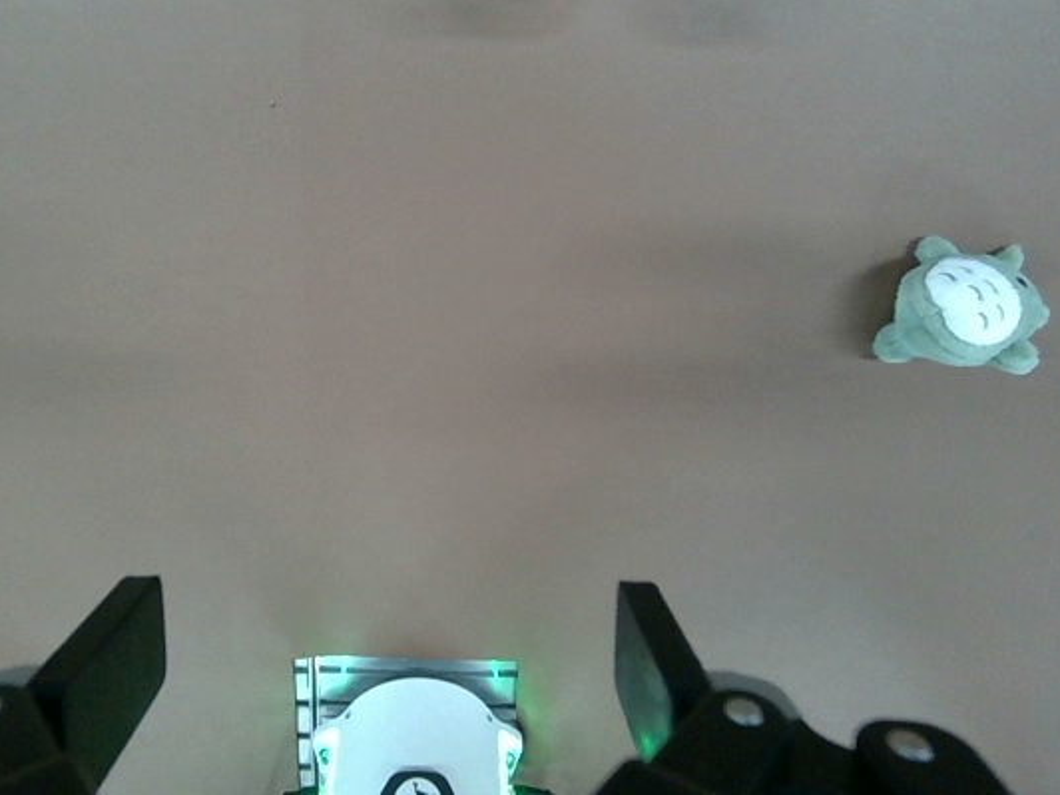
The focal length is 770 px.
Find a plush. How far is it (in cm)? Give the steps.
Pixel: (969, 307)
Edges: (957, 366), (970, 255)
Apparent size = sqrt((970 - 957)^2 + (366 - 255)^2) = 112 px
True size ≈ 7.6 cm
Distance from the camera = focal length * true size / apparent size = 770 * 7.6 / 112 = 52.2 cm
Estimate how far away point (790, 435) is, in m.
0.601
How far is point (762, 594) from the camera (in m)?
0.655
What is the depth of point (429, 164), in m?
0.523
